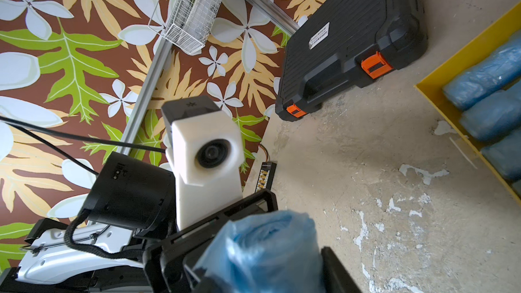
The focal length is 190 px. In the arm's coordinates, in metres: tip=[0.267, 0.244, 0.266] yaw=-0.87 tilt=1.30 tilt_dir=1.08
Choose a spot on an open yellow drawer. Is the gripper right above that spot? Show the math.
Open yellow drawer: pixel (478, 45)
Going straight down, the gripper lands at: (460, 285)
Gap right in the image ≈ 0.135 m
Gap up in the image ≈ 0.212 m
Image right, in the arm's axes = (cos(yaw), sin(yaw)) = (cos(-0.87), sin(-0.87)) = (0.645, -0.764)
Image up, in the arm's axes = (-sin(yaw), cos(yaw)) = (0.764, 0.645)
Move = gap right × image right + gap up × image up = 0.135 × (0.645, -0.764) + 0.212 × (0.764, 0.645) = (0.249, 0.034) m
New position = tip + move = (0.267, 0.244) + (0.249, 0.034) = (0.516, 0.278) m
Length of the move = √(0.249² + 0.034²) = 0.251 m
Lined up (within 0.02 m)? 0.251 ≥ 0.02, so no
